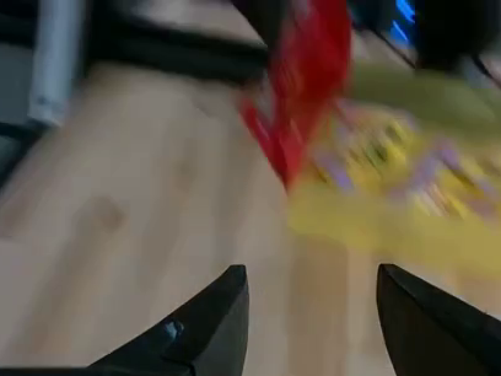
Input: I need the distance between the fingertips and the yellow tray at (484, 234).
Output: 23.0 cm
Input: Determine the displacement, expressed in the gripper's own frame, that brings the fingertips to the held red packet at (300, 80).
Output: left by 0.6 cm, then up by 5.2 cm, then forward by 4.4 cm
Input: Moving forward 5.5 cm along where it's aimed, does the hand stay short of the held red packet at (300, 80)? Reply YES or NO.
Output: NO
